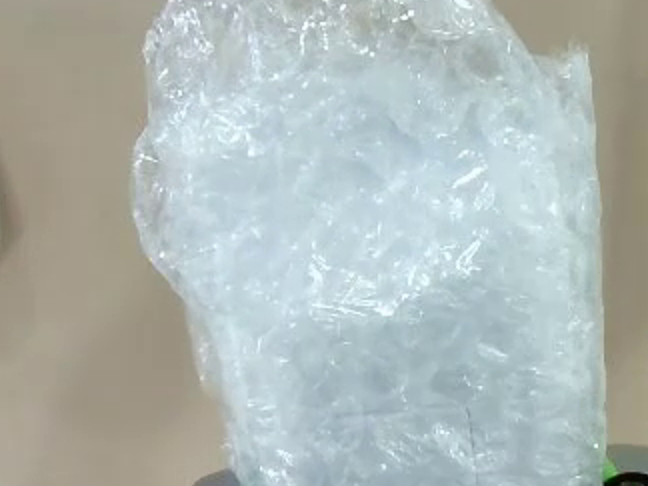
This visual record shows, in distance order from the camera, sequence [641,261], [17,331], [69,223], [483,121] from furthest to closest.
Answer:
[17,331]
[69,223]
[641,261]
[483,121]

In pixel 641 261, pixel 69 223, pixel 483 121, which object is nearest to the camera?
pixel 483 121

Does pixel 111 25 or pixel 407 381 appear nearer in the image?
pixel 407 381

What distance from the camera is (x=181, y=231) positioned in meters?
0.09

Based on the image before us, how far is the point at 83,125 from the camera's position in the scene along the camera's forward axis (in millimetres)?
360

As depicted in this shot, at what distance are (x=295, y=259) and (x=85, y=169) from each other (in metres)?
0.30

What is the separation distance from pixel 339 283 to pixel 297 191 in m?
0.01

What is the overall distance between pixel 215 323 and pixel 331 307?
0.63 inches

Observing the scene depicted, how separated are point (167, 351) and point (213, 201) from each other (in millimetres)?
310

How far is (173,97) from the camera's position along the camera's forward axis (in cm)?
9.2

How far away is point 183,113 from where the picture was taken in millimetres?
91

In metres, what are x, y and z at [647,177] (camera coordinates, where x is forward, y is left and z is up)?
(0.320, -0.153, 0.031)

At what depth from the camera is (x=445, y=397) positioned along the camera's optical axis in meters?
0.09

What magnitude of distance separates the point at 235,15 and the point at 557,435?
7.1 cm

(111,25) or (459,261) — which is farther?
(111,25)

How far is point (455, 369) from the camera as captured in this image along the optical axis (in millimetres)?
92

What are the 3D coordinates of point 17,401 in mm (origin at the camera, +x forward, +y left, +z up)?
(415, 190, -97)

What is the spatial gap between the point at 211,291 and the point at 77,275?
0.31 metres

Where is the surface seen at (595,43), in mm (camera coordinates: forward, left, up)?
(308, -123, 92)

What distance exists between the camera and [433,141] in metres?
0.09

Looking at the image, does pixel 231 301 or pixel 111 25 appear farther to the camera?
pixel 111 25

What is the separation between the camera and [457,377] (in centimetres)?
9.3

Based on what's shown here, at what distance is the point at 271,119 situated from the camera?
8.8cm
